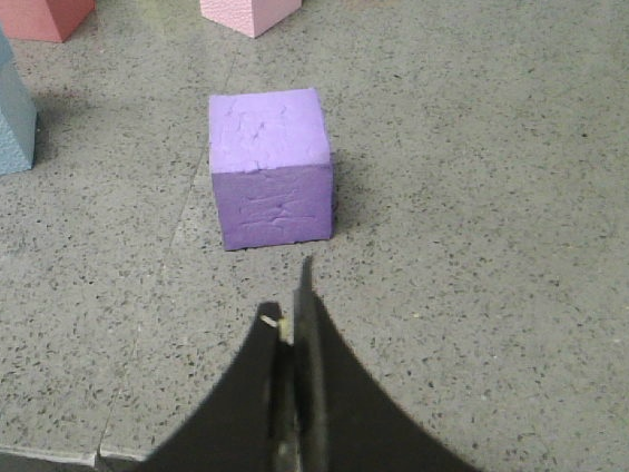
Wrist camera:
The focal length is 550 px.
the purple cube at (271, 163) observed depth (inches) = 10.1
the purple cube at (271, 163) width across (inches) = 2.2
